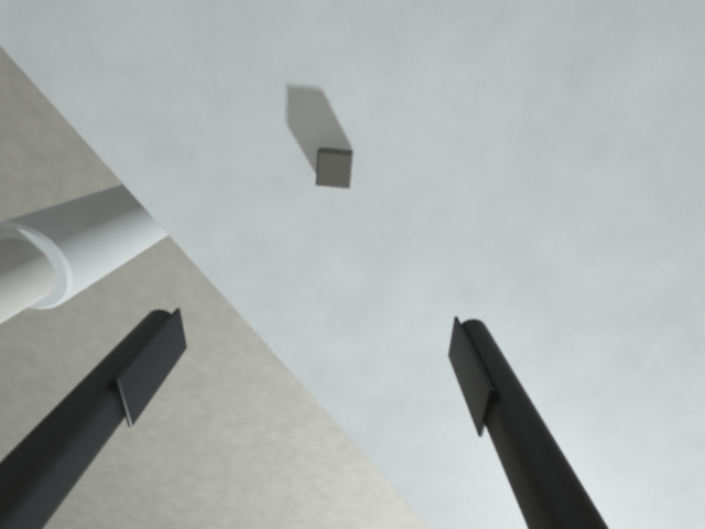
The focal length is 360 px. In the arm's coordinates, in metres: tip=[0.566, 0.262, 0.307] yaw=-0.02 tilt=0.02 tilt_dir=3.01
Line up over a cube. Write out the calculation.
Cube: at (334, 168)
Where the gripper would land: (348, 179)
Error right in the image ≈ -0.012 m
Error up in the image ≈ 0.008 m
Image right, in the arm's axes = (cos(yaw), sin(yaw)) = (cos(-0.02), sin(-0.02)) = (1.000, -0.020)
Image up, in the arm's axes = (-sin(yaw), cos(yaw)) = (0.020, 1.000)
Move = error right · image right + error up · image up = -0.012 · (1.000, -0.020) + 0.008 · (0.020, 1.000) = (-0.012, 0.008) m
Target = tip + move = (0.566, 0.262) + (-0.012, 0.008) = (0.554, 0.270) m
Length of the move = √((-0.012)² + 0.008²) = 0.014 m
Already lined up (within 0.02 m)? 0.014 < 0.02, so yes
